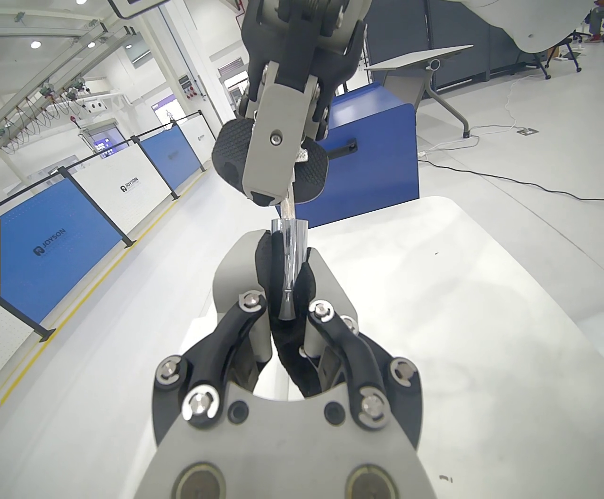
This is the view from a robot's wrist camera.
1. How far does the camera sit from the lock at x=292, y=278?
0.11m.
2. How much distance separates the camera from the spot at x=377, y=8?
2.73m.
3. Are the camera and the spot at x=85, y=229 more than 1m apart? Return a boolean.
True
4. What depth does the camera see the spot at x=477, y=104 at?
2.49m.
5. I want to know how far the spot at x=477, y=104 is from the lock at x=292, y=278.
3.70m.
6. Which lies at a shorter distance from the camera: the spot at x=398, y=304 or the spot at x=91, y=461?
The spot at x=398, y=304.
